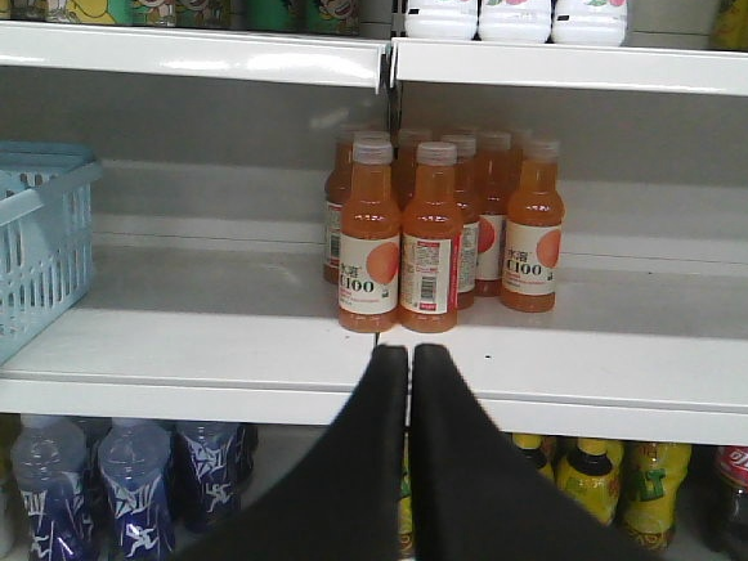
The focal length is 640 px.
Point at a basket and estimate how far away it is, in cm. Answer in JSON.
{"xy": [49, 236], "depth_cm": 61.9}
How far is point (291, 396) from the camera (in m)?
0.564
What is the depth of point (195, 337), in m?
0.643
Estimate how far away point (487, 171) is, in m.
0.756
